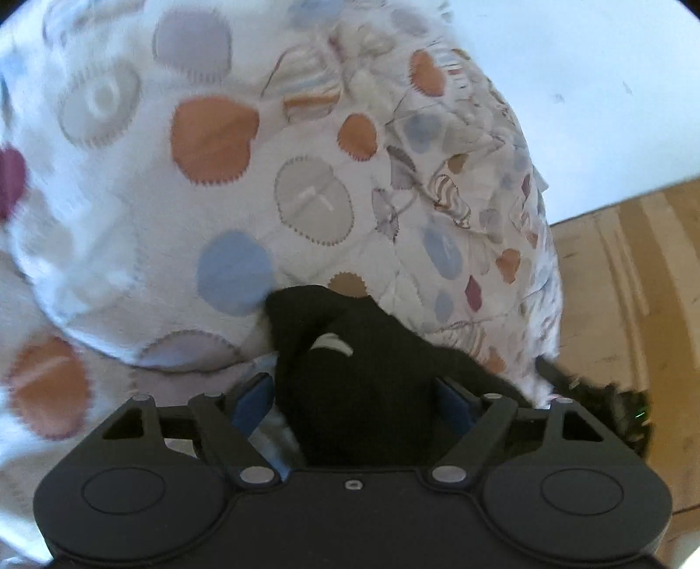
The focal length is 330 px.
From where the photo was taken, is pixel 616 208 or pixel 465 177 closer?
pixel 465 177

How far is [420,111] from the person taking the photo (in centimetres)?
30.8

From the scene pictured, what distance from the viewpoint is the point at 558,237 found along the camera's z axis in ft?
4.445

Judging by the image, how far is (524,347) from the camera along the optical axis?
0.536 meters

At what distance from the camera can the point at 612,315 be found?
98.2 centimetres

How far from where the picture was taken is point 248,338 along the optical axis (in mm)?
166

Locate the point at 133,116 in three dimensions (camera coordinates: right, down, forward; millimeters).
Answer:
(-109, -92, 115)

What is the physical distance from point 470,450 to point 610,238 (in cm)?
159.7

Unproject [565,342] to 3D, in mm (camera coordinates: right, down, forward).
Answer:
(830, 161, 1085)

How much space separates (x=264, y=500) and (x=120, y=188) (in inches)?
5.74

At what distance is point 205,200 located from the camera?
0.518 ft

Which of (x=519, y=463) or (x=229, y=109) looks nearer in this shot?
(x=519, y=463)

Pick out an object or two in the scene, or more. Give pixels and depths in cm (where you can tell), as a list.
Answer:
- patterned bedspread [209,131]: 15.4 cm
- black garment [350,372]

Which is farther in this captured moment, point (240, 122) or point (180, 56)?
point (240, 122)

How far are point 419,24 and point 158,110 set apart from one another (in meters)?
0.343

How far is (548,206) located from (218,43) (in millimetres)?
1621

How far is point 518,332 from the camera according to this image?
507 mm

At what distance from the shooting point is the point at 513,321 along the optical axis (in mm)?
483
